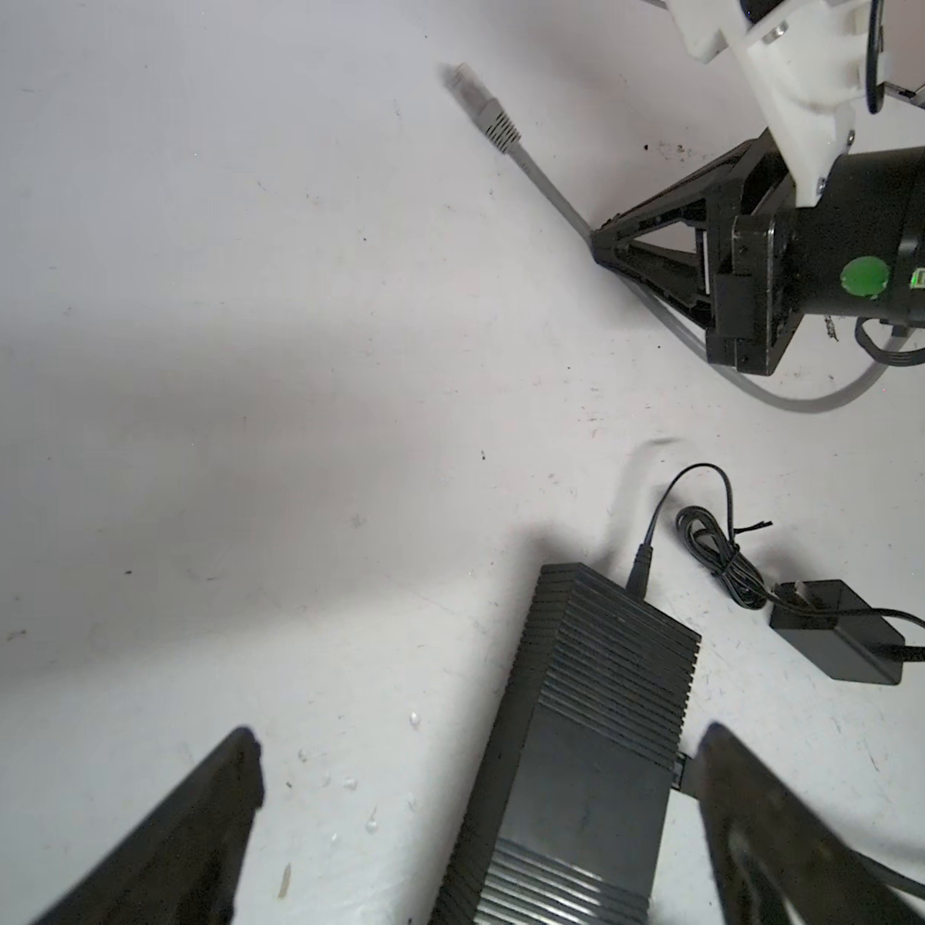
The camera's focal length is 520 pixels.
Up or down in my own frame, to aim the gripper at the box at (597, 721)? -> down
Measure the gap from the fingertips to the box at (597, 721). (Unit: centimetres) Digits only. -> 11.1
